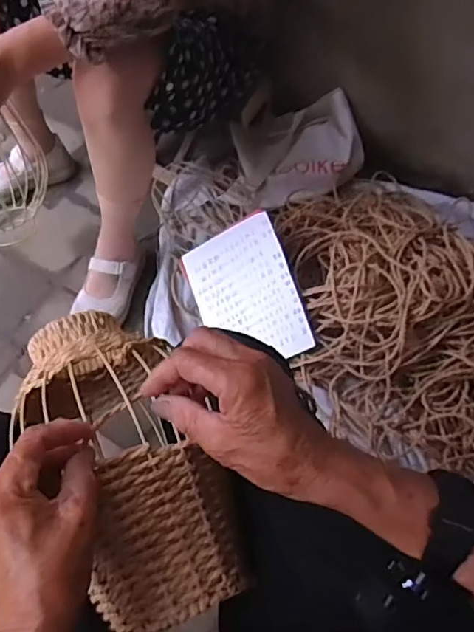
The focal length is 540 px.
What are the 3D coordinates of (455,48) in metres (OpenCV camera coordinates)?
(0.398, -0.493, 1.095)

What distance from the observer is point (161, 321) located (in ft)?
3.394

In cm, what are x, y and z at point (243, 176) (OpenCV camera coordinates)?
(0.7, -30.6, 123.4)

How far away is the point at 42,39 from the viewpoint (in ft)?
2.286

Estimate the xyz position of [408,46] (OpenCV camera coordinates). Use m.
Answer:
(0.327, -0.521, 1.140)

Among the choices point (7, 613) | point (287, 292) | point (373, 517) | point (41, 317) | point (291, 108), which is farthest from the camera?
point (291, 108)

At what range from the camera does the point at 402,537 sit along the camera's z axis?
0.332 metres

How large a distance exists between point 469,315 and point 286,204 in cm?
42.1

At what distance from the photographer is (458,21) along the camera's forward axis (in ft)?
3.477

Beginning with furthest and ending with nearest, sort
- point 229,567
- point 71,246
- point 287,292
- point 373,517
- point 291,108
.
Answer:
1. point 291,108
2. point 71,246
3. point 287,292
4. point 229,567
5. point 373,517

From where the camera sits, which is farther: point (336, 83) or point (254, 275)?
point (336, 83)

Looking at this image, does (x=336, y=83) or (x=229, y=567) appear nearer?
(x=229, y=567)

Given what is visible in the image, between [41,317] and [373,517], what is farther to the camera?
[41,317]

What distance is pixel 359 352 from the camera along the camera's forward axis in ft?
3.120

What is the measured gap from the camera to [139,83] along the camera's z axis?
0.802 meters

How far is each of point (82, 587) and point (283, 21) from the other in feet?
3.963

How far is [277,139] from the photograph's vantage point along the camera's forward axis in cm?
129.5

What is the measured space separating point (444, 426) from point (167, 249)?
0.628m

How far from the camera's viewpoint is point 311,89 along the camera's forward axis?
1.290 m

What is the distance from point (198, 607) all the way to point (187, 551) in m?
0.037

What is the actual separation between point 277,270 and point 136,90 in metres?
0.372

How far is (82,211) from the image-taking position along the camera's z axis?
1.248 metres

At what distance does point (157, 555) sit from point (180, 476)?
5.5 cm
